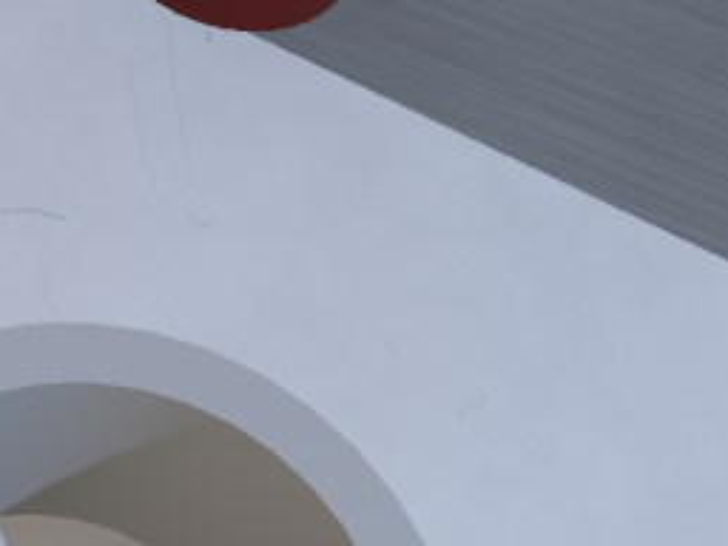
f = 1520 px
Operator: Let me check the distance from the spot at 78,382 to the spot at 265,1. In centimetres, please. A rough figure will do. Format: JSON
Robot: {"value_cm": 12}
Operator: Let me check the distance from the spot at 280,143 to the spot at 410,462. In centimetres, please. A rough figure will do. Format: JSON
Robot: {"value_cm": 7}
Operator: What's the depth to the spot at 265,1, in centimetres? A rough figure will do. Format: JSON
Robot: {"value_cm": 30}
